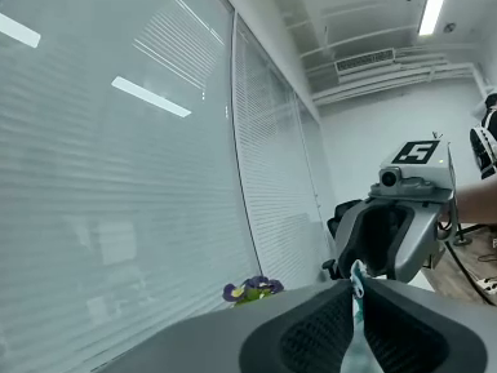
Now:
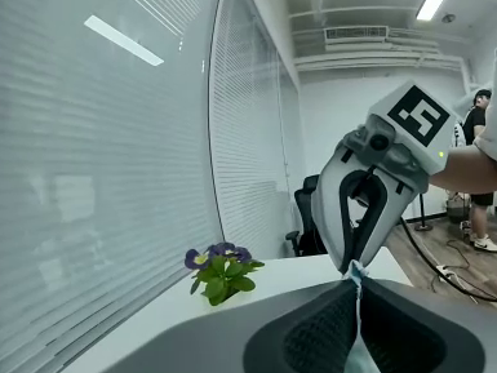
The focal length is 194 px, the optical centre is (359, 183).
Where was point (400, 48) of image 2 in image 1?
[410, 66]
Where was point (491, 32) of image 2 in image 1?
[495, 31]
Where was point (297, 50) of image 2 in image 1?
[313, 87]
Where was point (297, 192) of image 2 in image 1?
[329, 221]
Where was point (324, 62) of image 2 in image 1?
[340, 93]
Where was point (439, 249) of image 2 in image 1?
[481, 262]
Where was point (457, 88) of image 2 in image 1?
[473, 94]
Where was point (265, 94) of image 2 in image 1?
[288, 132]
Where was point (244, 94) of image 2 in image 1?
[268, 135]
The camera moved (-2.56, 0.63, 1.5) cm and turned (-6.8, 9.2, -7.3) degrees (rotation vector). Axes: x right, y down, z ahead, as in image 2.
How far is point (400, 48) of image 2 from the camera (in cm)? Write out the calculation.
In image 1: (410, 66)
Lens distortion: too large to triangulate
Depth: about 249.9 cm
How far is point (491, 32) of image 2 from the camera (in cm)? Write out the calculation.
In image 1: (495, 31)
Lens distortion: too large to triangulate
Depth: about 219.9 cm
